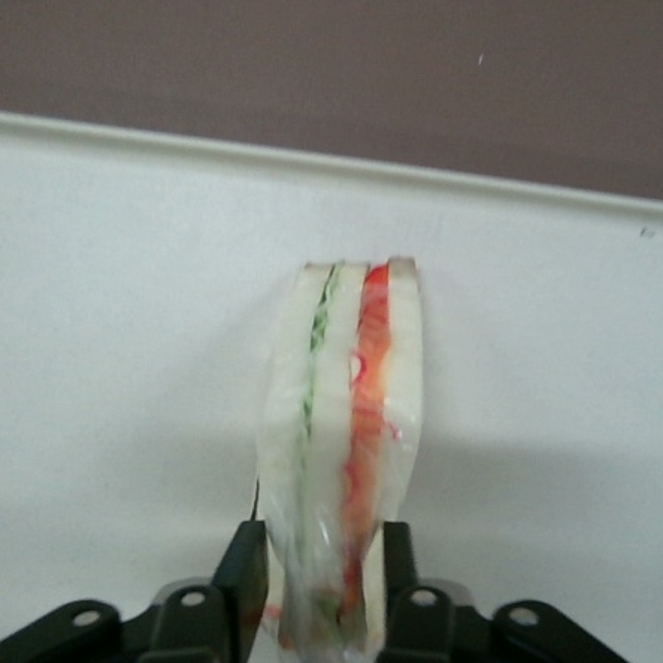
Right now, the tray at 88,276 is 149 mm from the gripper tips.
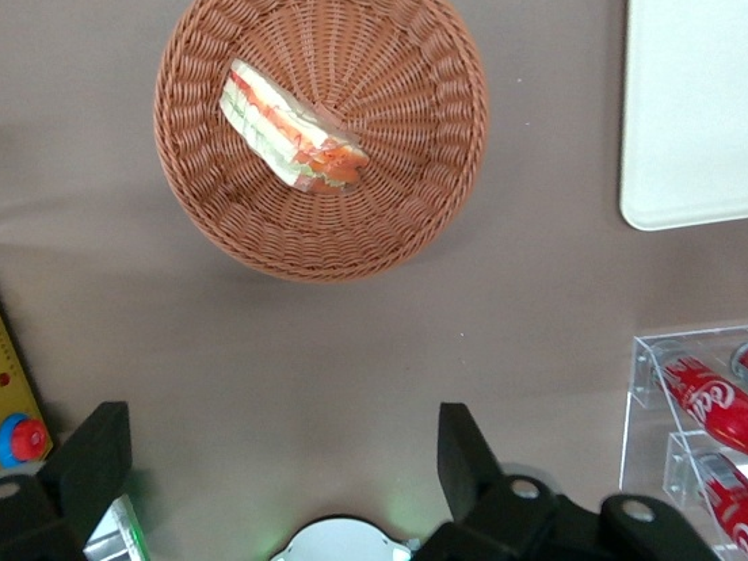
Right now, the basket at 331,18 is 405 mm from the gripper tips.
